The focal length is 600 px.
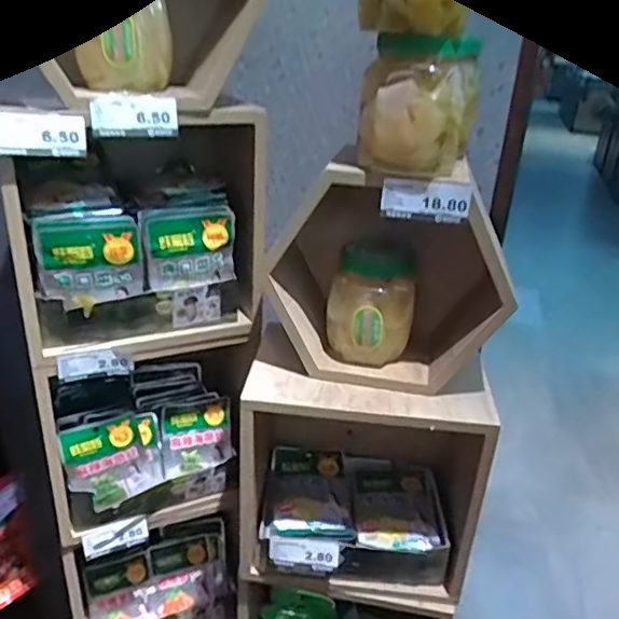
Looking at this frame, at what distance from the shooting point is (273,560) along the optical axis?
787mm

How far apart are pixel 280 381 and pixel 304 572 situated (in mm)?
267

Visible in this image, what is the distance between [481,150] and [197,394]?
0.573m

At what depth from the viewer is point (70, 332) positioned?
72.1cm

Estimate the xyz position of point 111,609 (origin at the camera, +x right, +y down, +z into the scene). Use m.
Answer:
(-0.333, 0.505, 1.012)

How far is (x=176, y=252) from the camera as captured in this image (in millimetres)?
735

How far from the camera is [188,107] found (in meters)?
0.689

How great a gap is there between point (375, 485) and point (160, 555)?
1.397 ft

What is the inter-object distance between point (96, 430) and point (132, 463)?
0.073 m

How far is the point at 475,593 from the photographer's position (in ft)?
5.845

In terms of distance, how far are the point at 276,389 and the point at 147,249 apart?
227 millimetres

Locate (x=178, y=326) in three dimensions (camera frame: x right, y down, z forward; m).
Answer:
(-0.171, 0.022, 0.785)

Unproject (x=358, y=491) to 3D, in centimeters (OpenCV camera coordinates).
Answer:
(7.2, 26.6, 87.9)

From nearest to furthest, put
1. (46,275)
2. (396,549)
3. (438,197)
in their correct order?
(438,197)
(46,275)
(396,549)

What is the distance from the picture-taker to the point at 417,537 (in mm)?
799

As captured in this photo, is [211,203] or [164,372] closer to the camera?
[211,203]

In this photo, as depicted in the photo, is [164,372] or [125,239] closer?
[125,239]

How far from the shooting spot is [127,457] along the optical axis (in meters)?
0.842

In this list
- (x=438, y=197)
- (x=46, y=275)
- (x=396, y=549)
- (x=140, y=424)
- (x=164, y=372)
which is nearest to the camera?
(x=438, y=197)

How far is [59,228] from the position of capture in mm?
673

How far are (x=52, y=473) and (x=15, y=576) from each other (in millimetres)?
364

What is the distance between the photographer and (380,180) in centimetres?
62.1

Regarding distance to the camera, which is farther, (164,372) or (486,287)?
(164,372)
